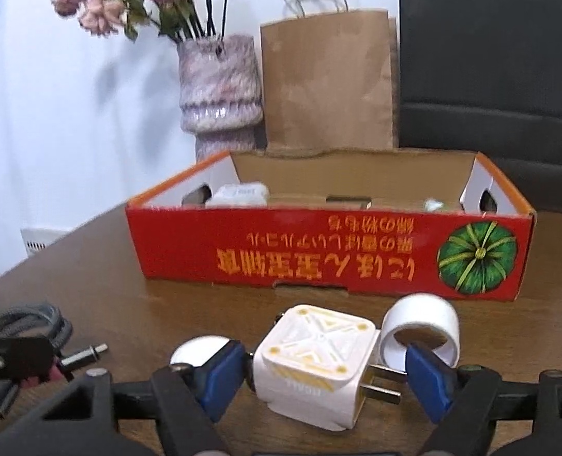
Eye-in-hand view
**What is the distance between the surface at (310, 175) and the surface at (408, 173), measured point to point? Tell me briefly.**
Between the surface at (310, 175) and the surface at (408, 173), the distance is 12.6 cm.

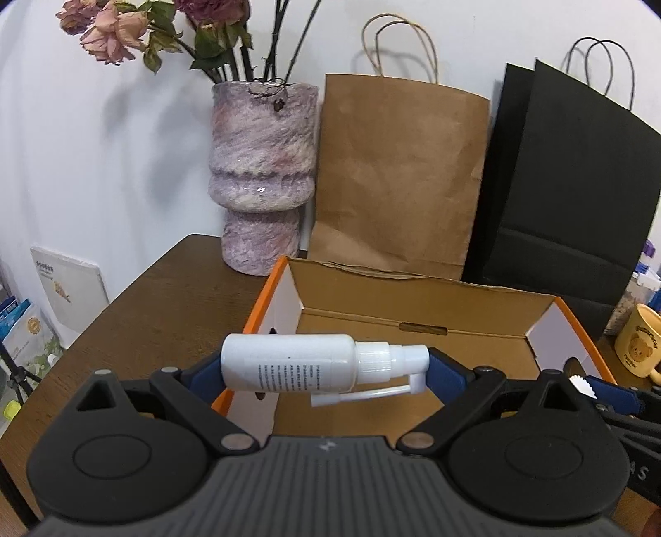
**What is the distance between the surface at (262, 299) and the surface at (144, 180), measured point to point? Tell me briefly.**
Between the surface at (262, 299) and the surface at (144, 180), the distance is 42.5 cm.

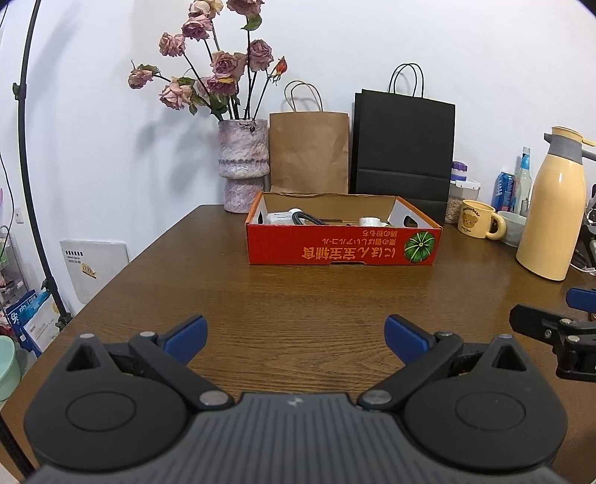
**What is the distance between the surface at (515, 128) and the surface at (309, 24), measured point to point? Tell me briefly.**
Between the surface at (515, 128) and the surface at (309, 24), the distance is 72.7 cm.

